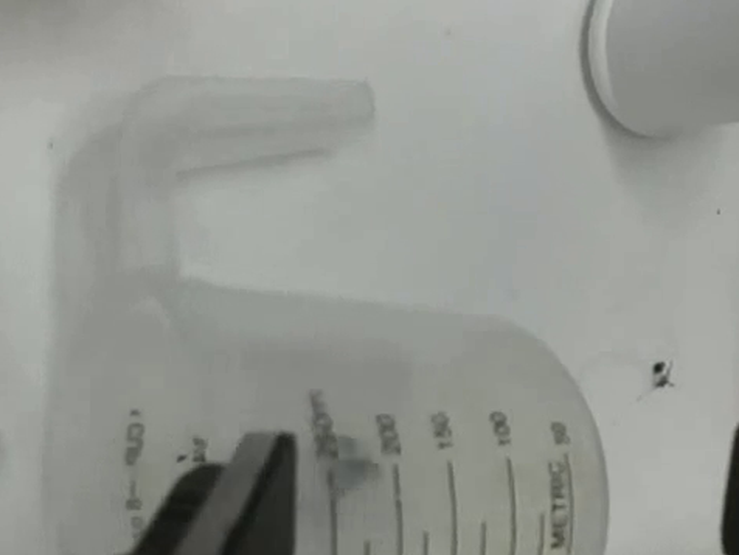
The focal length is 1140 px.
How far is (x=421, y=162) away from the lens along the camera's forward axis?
257mm

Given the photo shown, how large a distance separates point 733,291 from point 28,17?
0.662 ft

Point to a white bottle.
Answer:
[738,31]

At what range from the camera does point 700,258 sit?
0.309m

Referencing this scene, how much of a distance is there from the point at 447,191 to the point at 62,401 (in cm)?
9.9

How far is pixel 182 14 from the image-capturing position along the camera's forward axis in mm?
223

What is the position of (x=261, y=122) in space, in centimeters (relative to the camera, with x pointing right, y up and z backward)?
(-2.2, 3.2, -23.5)

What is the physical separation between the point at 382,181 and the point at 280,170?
26 mm

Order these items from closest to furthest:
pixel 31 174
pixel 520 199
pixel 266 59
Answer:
pixel 31 174, pixel 266 59, pixel 520 199

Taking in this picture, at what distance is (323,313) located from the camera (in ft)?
0.805

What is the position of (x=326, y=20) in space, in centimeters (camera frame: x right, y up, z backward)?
(-0.9, 5.3, -24.0)

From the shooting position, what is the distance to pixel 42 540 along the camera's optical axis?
0.221m

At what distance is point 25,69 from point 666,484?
0.203m

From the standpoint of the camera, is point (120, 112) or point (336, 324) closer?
point (120, 112)

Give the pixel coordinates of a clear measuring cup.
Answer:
(336, 415)

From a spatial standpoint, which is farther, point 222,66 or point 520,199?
point 520,199

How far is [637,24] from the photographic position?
26.9 cm

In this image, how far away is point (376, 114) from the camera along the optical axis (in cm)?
25.0

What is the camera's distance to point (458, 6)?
10.13 inches
